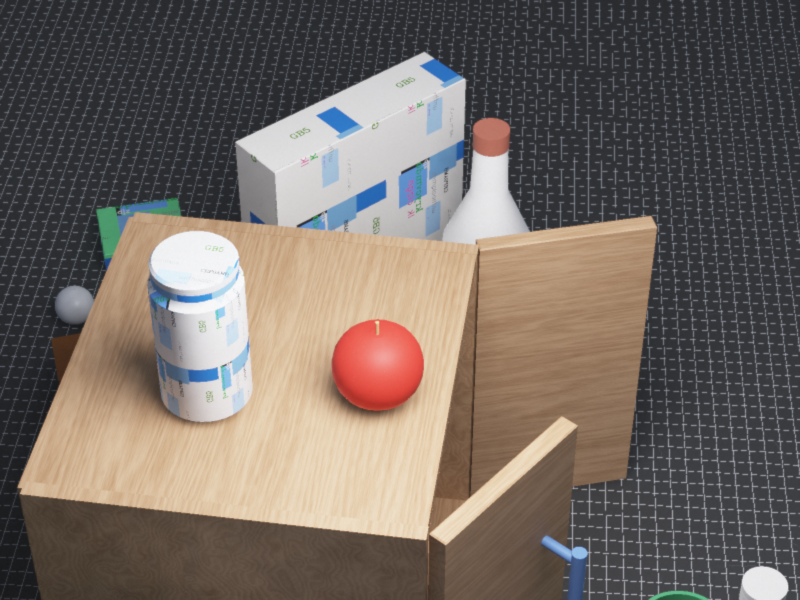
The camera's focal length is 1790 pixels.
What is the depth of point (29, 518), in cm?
118.6
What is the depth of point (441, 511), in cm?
152.7
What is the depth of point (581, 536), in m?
1.52
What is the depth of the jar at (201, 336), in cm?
125.0
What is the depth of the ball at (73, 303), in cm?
169.3
